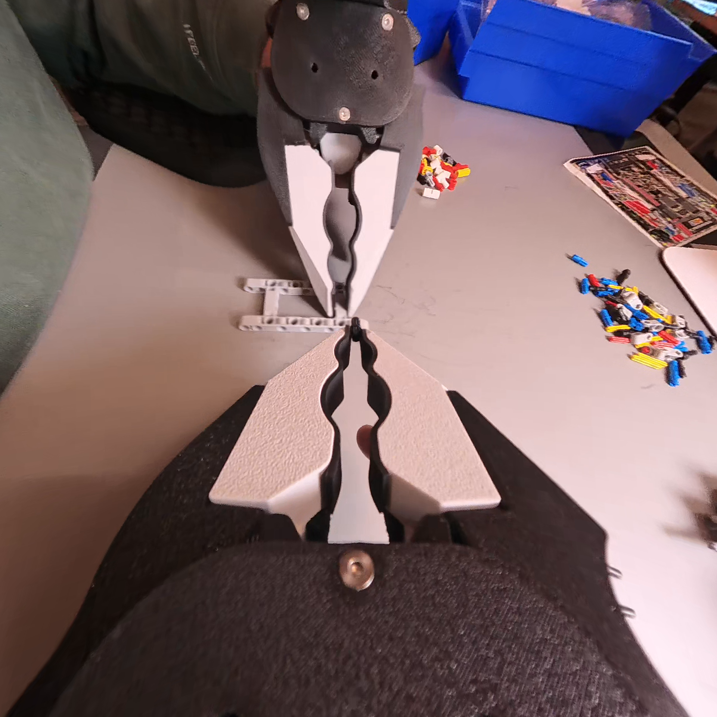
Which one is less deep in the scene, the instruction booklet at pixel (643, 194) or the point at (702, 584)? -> The point at (702, 584)
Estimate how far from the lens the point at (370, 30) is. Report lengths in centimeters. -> 14.7 centimeters
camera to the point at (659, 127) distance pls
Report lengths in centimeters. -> 49.9 centimeters
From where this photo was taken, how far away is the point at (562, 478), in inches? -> 7.5 inches
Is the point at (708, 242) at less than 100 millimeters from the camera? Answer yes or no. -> No
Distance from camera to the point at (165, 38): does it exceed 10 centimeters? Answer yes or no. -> Yes
